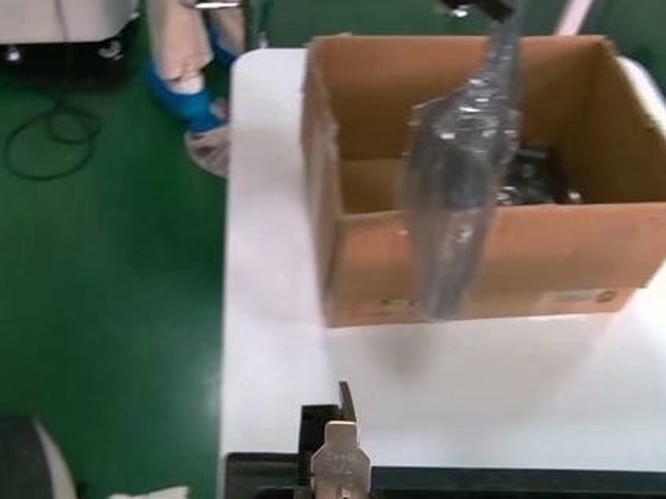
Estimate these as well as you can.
distance from camera to the box at pixel column 506, row 251 (m)? 0.5 metres
I'm trying to tell which is farther from the camera, the surface at column 88, row 269 or the surface at column 321, row 44. The surface at column 88, row 269
The surface at column 193, row 196 is how far from the camera (m)? 1.6 metres
Report the depth value at the surface at column 192, row 50. [m] 1.7 metres
Which one is closer up, the surface at column 104, row 498 or the surface at column 195, row 311? The surface at column 104, row 498
Based on this photo, what's the distance between the surface at column 192, row 50 and the surface at column 256, row 339 (m)? 1.3 metres
What's the distance from my viewpoint to the surface at column 256, row 339 (m)? 0.6 metres
What's the straight distance from the box at pixel column 506, row 251 over to the surface at column 193, row 196 (m)? 1.2 metres
